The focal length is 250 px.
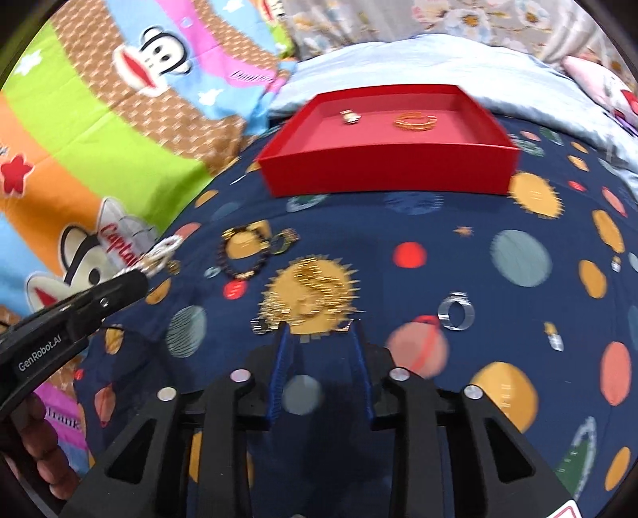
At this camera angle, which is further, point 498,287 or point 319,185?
point 319,185

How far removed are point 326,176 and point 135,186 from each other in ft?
0.86

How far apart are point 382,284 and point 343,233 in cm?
5.7

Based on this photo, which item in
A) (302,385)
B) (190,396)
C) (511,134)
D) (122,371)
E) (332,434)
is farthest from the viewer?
(511,134)

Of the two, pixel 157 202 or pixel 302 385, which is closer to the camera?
pixel 302 385

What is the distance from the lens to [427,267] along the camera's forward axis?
15.7 centimetres

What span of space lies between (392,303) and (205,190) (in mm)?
316

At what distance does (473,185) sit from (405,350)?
152 mm

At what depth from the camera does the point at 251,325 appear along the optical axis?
17.0 centimetres

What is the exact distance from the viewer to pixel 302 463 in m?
0.11

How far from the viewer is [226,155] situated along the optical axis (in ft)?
1.22

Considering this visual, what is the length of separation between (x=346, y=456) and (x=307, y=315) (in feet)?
0.31

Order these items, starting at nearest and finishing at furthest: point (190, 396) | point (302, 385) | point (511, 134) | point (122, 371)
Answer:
point (190, 396)
point (302, 385)
point (122, 371)
point (511, 134)

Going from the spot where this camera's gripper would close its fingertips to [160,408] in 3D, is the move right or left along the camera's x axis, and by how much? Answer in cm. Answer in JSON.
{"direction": "left", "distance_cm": 5.1}

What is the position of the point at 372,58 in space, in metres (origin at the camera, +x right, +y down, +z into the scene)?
(0.165, -0.670, 0.565)

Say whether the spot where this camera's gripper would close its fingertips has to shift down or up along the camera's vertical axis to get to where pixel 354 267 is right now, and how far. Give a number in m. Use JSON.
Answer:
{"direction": "up", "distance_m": 0.037}

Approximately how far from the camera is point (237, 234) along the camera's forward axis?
235mm

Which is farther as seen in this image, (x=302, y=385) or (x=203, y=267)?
(x=203, y=267)

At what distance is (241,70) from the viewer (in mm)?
461

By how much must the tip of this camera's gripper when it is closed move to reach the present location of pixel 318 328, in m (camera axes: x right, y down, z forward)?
(-0.002, 0.002, 0.026)

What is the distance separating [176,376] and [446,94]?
1.610 feet

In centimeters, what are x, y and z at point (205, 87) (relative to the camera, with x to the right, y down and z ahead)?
(-26.0, -40.9, 40.2)

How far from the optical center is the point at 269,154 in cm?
23.4

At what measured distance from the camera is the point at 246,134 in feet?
1.30

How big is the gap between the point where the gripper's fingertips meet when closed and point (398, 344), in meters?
0.04

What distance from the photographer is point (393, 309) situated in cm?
14.8

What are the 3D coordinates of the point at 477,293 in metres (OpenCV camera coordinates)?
(0.101, 0.016, 0.135)
